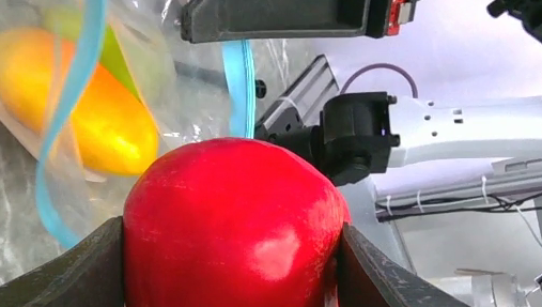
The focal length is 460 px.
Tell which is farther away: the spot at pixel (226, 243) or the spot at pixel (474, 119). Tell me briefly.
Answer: The spot at pixel (474, 119), it's more distant.
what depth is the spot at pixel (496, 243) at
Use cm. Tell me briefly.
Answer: Around 91.7 centimetres.
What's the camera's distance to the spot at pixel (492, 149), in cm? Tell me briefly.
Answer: 46.5 centimetres from the camera.
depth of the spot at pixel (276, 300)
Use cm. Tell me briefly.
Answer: Roughly 11.4 centimetres from the viewpoint.
